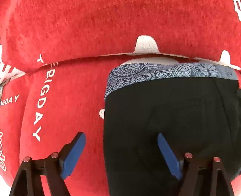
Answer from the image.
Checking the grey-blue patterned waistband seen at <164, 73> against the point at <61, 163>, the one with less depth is the point at <61, 163>.
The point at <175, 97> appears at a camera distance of 12.5 centimeters.
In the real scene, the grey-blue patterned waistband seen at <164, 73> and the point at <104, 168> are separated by 17.8 centimeters, point to point.
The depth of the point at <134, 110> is 13.0 centimeters.
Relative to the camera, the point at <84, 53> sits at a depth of 21.4 centimeters.
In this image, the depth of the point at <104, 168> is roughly 15.4 centimeters.
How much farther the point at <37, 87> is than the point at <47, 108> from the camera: 4.2 centimeters.
